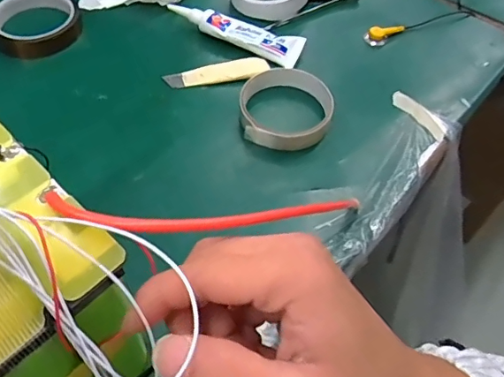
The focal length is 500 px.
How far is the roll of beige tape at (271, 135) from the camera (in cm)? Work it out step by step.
Opposite edges: (239, 109), (334, 109)
Actual span ≈ 8.6 cm
Span in the image = 334 - 239 = 95 px
Distance from the camera = focal length · actual span / span in the image = 500 · 8.6 / 95 = 45.3 cm
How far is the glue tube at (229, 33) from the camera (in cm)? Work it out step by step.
Opposite edges: (165, 6), (303, 47)
Actual span ≈ 15.0 cm
Span in the image = √((303 - 165)² + (47 - 6)²) = 144 px
Distance from the camera = focal length · actual span / span in the image = 500 · 15.0 / 144 = 52.1 cm
